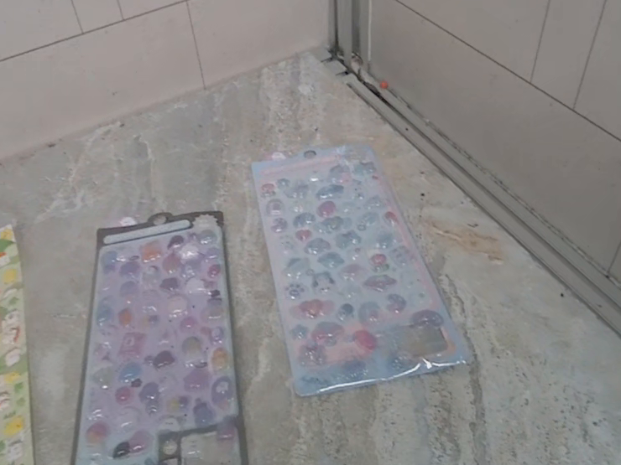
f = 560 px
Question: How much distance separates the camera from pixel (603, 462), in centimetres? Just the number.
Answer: 28.9

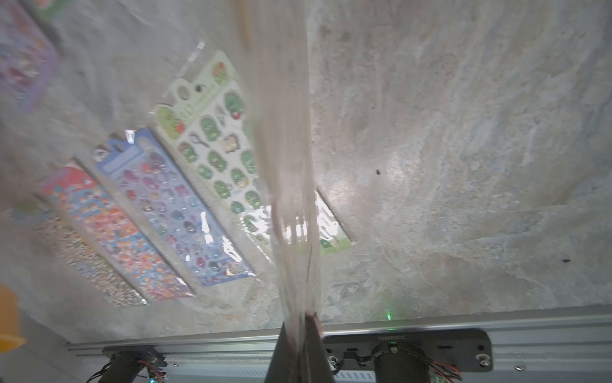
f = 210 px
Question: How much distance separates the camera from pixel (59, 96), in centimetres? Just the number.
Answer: 19.8

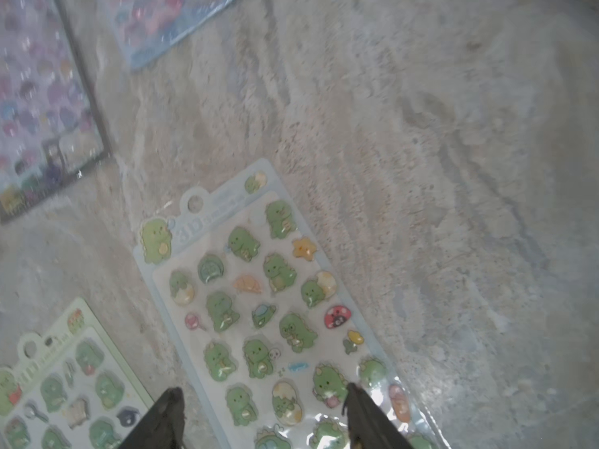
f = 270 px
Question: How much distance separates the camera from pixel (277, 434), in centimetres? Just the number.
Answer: 12.9

